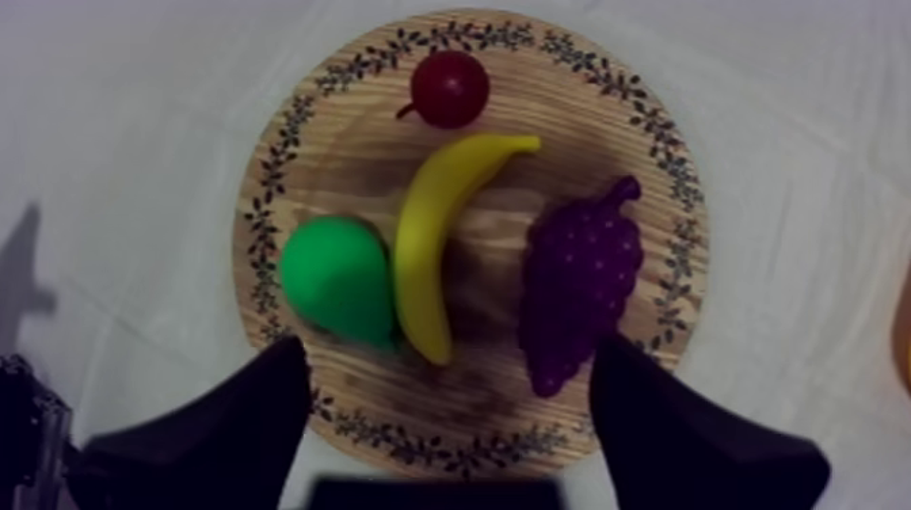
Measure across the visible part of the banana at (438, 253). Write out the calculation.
Physical size: about 12.5 cm
Edges: (405, 332), (488, 134)
Apparent size = sqrt((488 - 405)^2 + (332 - 134)^2) = 215 px
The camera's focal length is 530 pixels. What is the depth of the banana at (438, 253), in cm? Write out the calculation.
Distance = focal length * physical size / apparent size = 530 * 12.5 / 215 = 30.8 cm
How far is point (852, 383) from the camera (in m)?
0.306
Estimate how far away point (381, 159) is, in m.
0.334
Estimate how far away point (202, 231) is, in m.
0.344
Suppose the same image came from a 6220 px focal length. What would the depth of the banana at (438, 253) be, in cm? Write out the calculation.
Distance = focal length * physical size / apparent size = 6220 * 12.5 / 215 = 361.6 cm
